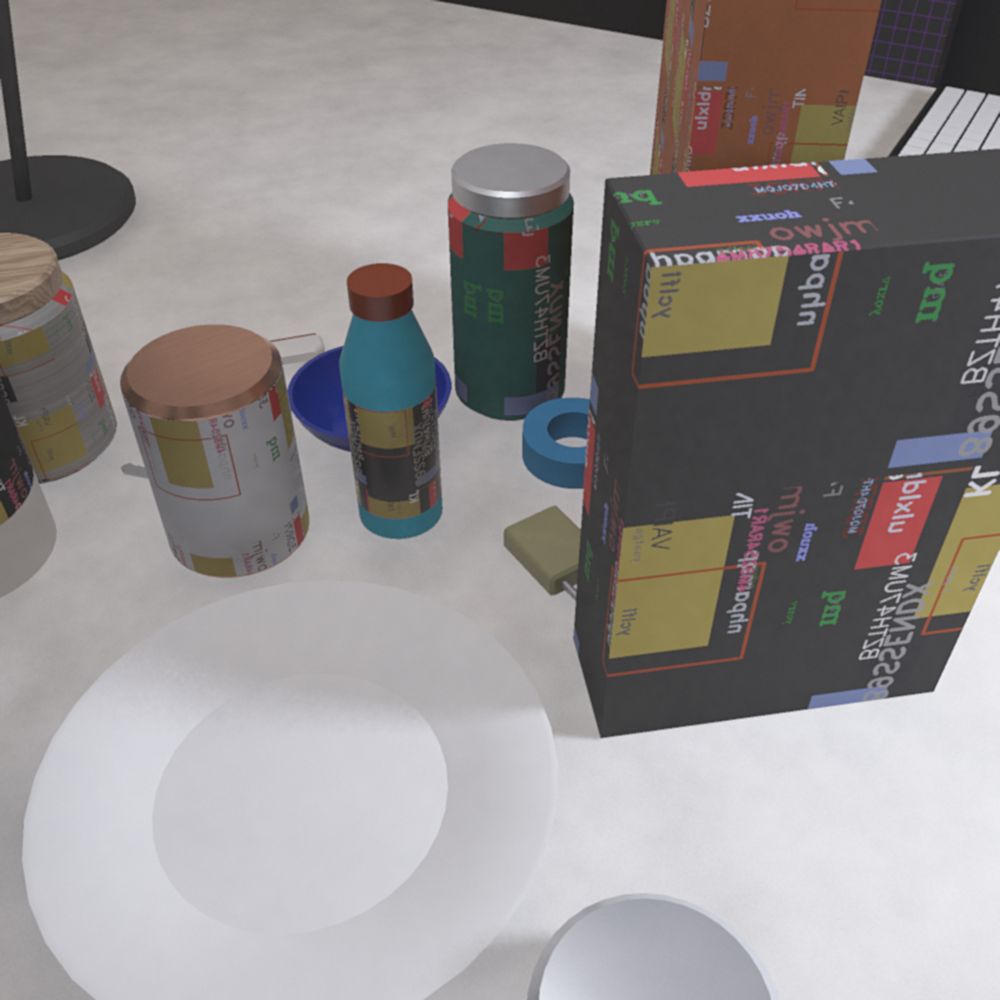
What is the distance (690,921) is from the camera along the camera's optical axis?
35.7cm

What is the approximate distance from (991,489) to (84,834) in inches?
14.76

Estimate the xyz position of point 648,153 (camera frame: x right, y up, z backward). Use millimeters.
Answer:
(130, 304, -900)

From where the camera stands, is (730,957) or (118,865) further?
(118,865)

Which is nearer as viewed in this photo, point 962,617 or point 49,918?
point 49,918

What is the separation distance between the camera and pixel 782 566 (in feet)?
1.291

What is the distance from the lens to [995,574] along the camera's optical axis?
1.726 feet

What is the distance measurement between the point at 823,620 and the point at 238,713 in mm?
257

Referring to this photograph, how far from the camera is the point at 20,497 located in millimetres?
506

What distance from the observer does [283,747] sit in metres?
0.446

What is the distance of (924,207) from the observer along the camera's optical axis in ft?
1.049

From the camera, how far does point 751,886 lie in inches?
15.87

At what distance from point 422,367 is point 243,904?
24.4cm

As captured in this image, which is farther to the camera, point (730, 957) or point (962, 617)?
point (962, 617)

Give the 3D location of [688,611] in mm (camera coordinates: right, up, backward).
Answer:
(74, -44, -403)

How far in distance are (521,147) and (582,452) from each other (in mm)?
170

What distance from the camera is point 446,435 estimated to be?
61.1 centimetres
